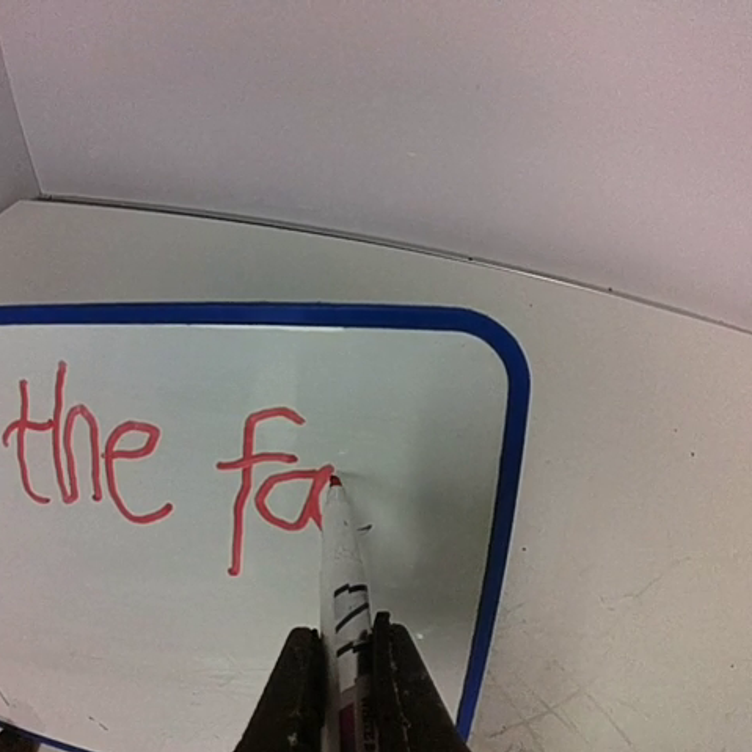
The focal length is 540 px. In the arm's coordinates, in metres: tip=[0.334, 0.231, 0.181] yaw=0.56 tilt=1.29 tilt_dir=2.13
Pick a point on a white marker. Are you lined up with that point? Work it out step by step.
White marker: pixel (346, 573)
Where the gripper would land if it went straight down: (356, 651)
Error right in the image ≈ -0.002 m
Error up in the image ≈ 0.015 m
Image right, in the arm's axes = (cos(yaw), sin(yaw)) = (cos(0.56), sin(0.56)) = (0.847, 0.531)
Image up, in the arm's axes = (-sin(yaw), cos(yaw)) = (-0.531, 0.847)
Move = error right × image right + error up × image up = -0.002 × (0.847, 0.531) + 0.015 × (-0.531, 0.847) = (-0.010, 0.012) m
Goal = tip + move = (0.334, 0.231) + (-0.010, 0.012) = (0.324, 0.243) m
Length of the move = √((-0.010)² + 0.012²) = 0.016 m
Lined up (within 0.02 m)? 0.016 < 0.02, so yes
